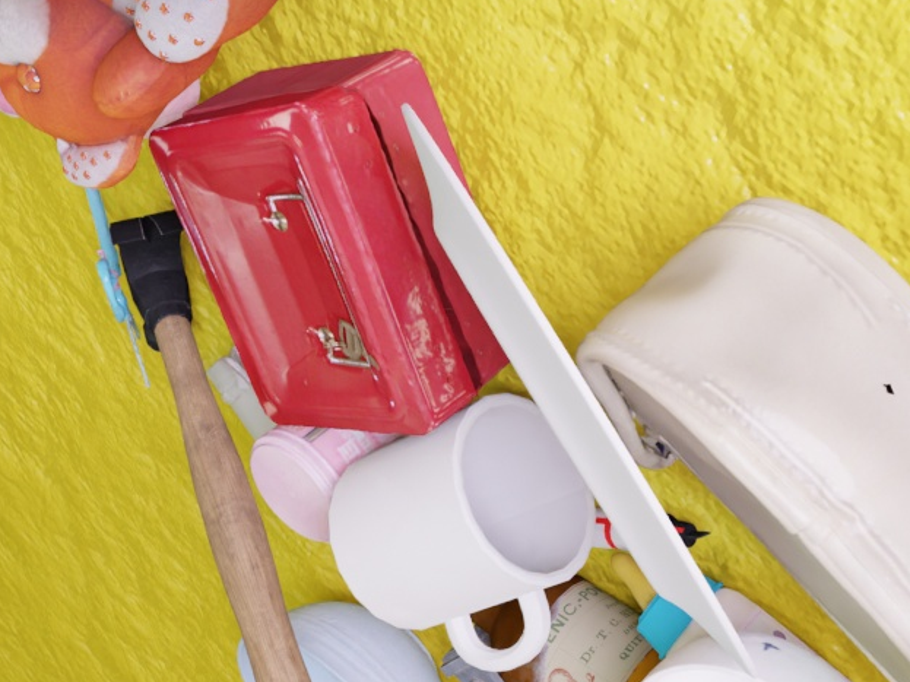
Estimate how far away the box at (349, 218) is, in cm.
60.4
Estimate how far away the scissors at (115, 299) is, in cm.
78.2
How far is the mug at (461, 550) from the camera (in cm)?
63.3
